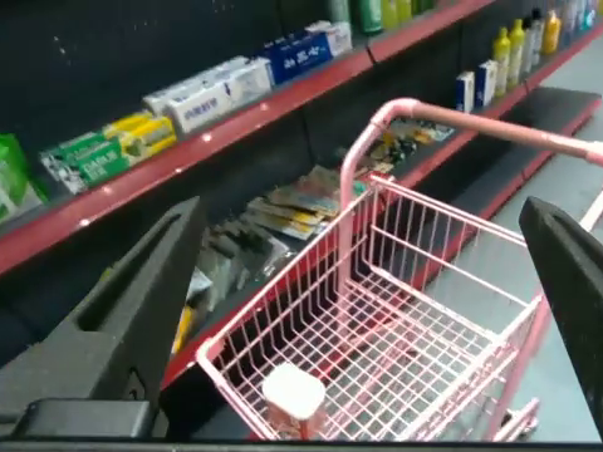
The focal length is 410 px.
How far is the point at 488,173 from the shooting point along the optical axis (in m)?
1.738

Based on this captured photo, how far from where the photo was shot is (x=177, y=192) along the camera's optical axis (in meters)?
1.110

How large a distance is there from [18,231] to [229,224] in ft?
1.904

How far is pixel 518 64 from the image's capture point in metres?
1.499

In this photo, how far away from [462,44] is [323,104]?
2.490ft

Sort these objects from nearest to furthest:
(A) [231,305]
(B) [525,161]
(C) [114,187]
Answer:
(C) [114,187] → (A) [231,305] → (B) [525,161]

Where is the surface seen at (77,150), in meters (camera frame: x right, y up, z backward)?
(-0.362, 0.123, -0.689)

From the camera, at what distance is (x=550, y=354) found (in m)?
1.275

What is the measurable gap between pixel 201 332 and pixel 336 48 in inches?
28.09

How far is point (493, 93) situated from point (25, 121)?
1.416 metres

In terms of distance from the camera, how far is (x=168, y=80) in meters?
1.001

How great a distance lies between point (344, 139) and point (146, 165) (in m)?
0.830

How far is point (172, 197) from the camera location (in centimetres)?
110.0

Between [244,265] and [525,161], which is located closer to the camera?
[244,265]

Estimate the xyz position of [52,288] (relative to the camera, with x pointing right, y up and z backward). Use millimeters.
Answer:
(-592, -148, -1016)

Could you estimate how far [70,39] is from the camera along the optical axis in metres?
0.859

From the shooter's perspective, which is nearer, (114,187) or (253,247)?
(114,187)

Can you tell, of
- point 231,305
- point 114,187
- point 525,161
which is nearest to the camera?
point 114,187

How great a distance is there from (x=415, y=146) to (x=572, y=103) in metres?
1.336

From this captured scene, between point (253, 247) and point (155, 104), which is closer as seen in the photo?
point (155, 104)

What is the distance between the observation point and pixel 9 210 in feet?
2.061

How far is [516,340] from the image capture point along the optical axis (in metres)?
0.570

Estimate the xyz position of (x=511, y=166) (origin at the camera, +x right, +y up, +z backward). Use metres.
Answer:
(0.918, 0.261, -1.749)
